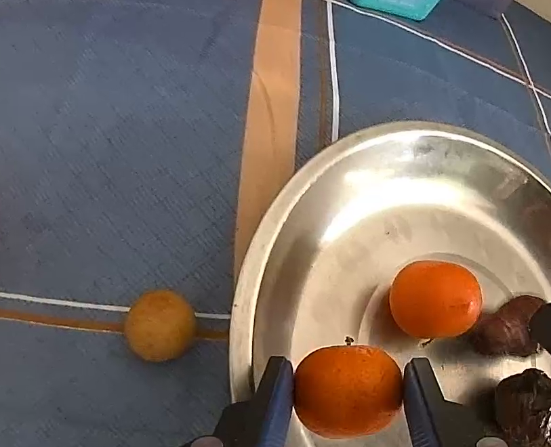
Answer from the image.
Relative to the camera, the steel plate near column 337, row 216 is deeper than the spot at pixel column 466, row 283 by 3 cm.
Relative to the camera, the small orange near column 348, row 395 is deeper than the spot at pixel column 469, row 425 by 3 cm.
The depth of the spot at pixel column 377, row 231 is 19 cm.
